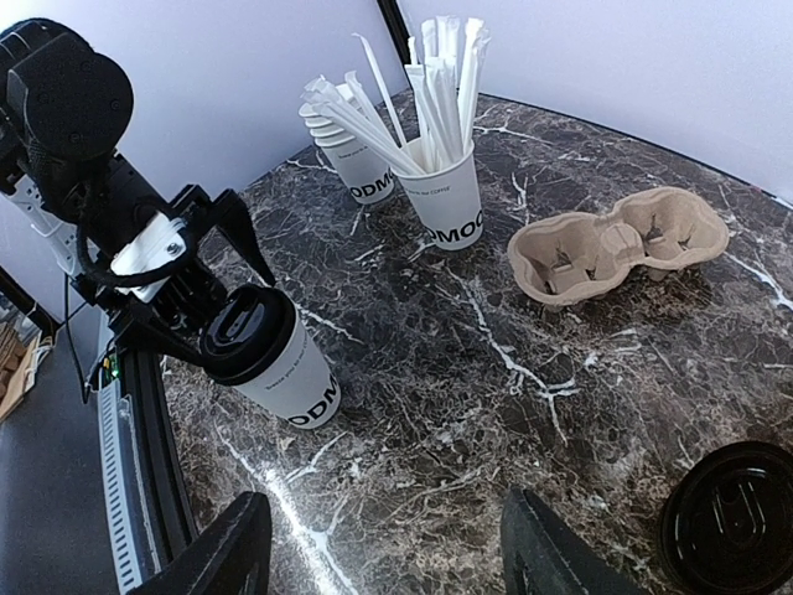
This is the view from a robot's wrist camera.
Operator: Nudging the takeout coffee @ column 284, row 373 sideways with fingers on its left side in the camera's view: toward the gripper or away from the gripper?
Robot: Toward the gripper
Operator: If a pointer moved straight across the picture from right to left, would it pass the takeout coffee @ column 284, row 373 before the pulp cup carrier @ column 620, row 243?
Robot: No
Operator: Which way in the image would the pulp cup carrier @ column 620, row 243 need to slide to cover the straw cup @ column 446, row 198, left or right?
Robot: Left
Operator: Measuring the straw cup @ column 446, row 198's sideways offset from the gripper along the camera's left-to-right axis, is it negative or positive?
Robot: Positive
